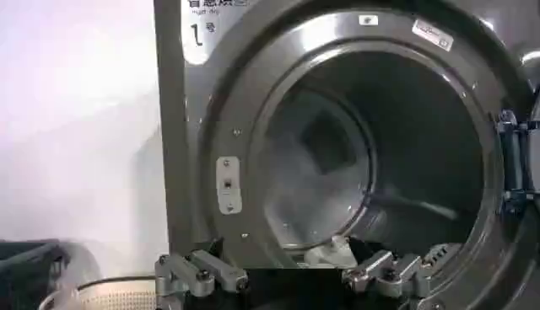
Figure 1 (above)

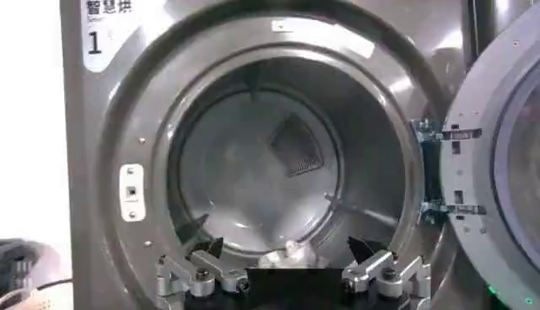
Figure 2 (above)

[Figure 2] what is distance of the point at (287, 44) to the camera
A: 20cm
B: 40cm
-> A
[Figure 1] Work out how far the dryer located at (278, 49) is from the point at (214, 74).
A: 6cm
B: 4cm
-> B
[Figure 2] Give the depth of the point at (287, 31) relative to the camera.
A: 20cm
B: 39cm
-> A
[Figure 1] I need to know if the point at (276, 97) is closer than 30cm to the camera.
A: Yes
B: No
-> A
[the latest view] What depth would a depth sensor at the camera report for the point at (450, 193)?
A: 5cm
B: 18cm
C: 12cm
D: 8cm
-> B
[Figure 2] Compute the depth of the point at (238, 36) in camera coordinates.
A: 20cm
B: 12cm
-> A
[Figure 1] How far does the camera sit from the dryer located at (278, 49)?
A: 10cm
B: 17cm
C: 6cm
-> B
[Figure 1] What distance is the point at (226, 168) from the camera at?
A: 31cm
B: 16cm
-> B
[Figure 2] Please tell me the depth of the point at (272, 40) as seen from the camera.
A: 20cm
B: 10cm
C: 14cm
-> A
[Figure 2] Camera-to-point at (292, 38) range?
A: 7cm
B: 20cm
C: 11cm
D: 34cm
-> B
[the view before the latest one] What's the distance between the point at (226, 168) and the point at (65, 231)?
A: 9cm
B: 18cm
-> B
